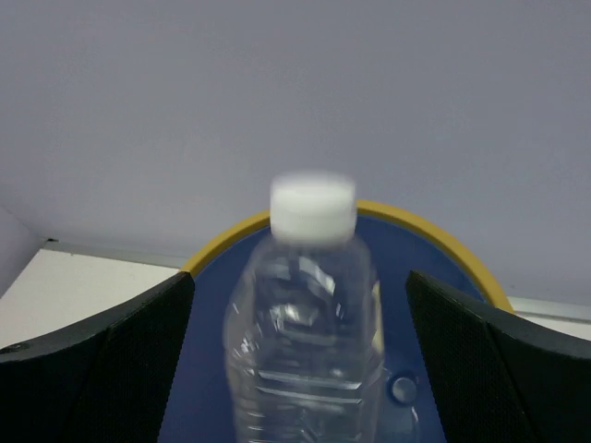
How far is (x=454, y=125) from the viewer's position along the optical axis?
1.089ft

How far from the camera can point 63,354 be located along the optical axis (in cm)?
6.9

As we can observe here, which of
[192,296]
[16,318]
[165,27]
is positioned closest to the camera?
[192,296]

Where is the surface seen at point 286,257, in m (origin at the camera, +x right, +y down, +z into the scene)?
(-0.014, 0.026, 0.316)

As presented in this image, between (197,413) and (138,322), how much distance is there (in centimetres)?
21.8

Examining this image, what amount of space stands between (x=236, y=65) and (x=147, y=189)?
276 mm

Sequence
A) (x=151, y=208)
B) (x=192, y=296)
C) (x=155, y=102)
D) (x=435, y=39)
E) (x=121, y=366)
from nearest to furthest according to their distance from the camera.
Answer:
(x=121, y=366) → (x=192, y=296) → (x=435, y=39) → (x=155, y=102) → (x=151, y=208)

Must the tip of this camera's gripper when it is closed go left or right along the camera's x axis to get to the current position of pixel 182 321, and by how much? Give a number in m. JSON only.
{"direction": "left", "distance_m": 0.044}

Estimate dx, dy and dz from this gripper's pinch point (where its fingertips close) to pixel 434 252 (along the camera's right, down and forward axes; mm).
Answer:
(97, 0, 114)

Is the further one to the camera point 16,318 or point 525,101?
point 16,318

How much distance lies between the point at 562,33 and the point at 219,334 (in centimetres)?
35.2

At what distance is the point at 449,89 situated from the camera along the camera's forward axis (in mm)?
307

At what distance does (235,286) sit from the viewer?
0.318 m

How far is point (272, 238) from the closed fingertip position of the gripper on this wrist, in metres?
0.168

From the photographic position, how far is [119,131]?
45.5 cm

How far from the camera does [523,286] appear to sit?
0.488 meters

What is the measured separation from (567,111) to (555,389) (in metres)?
0.316

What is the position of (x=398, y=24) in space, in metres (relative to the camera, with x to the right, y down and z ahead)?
(0.074, -0.157, 0.278)

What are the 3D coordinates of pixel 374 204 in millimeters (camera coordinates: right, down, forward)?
(57, -18, 288)

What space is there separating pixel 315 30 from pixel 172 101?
0.184 meters

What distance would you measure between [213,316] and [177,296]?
0.186 metres

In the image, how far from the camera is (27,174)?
23.53 inches

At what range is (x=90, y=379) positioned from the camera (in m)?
0.077

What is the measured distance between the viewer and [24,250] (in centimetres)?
76.4

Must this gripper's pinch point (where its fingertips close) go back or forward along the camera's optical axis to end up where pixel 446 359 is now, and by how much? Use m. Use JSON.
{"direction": "back", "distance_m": 0.041}

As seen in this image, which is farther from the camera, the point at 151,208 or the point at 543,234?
the point at 151,208
